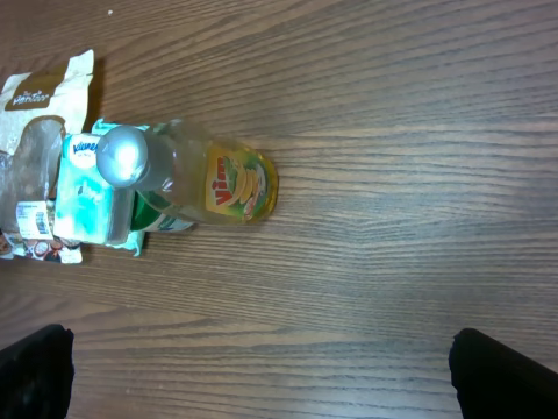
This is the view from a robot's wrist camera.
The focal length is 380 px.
Is the surface at (510, 103) in excess of 120mm from the lens?

Yes.

Which sits closer to the camera, the surface at (264, 50) or the surface at (556, 85), in this frame?

The surface at (556, 85).

Check: the surface at (529, 29) nearer than 140mm to camera?

No.

If I'm looking through this camera, how far away is the surface at (396, 366) (millimeters)?

About 283mm.

